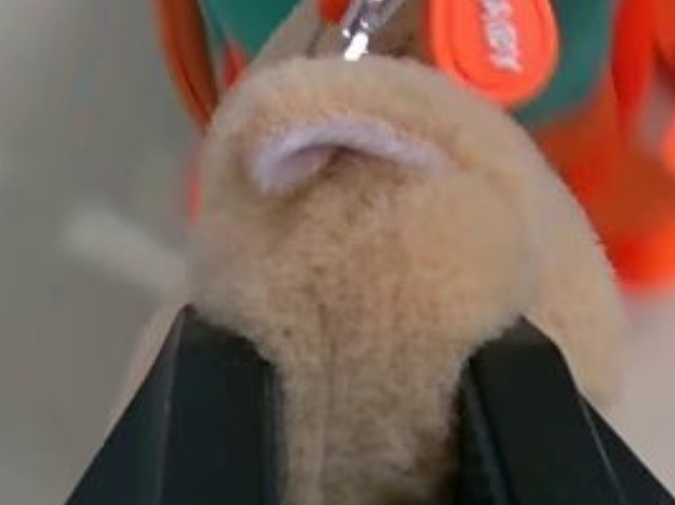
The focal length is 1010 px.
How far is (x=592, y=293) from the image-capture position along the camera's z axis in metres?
0.098

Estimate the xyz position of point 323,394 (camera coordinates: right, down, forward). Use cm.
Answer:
(-0.1, 1.0, 7.4)

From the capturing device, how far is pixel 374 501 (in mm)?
75

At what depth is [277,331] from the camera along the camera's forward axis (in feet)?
0.241

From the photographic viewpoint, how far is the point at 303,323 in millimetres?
74

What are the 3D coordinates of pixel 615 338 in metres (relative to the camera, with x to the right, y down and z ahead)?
(0.027, 0.009, 0.103)

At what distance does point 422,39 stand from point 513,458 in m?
0.049

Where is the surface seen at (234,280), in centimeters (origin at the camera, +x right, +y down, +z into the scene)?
(-0.8, 0.2, 7.5)

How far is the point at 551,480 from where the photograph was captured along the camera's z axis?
0.067 meters

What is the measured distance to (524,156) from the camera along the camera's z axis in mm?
87

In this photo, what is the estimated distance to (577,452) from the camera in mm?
69

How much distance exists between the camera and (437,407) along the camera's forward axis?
7.4cm

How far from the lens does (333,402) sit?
0.242 feet

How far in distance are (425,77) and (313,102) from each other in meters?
0.011
